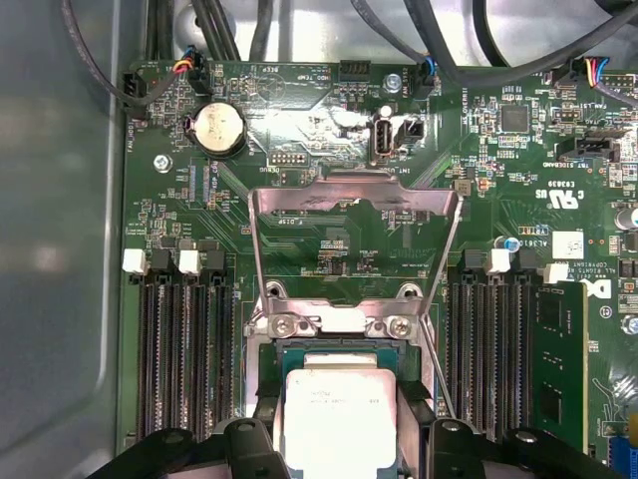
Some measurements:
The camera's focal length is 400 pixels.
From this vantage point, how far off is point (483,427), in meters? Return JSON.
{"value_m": 0.162}

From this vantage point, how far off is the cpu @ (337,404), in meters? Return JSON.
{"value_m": 0.147}

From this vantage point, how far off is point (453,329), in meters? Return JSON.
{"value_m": 0.162}

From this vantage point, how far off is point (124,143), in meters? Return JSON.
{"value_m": 0.165}

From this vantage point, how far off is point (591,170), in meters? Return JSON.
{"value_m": 0.167}

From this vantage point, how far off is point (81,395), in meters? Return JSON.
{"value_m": 0.142}

